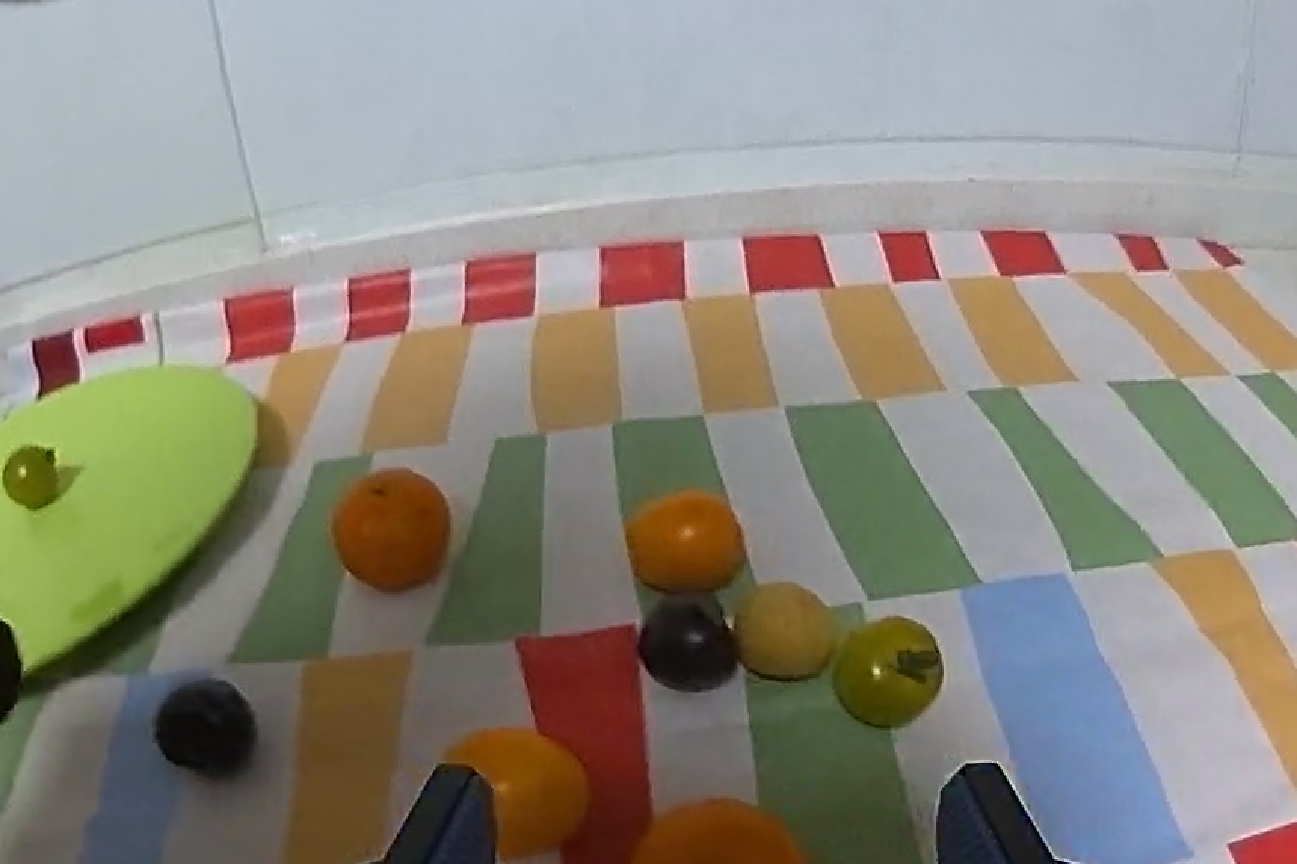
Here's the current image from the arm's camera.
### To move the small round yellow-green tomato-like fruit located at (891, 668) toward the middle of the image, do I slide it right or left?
left

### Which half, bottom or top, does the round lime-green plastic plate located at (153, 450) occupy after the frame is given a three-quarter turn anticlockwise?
top

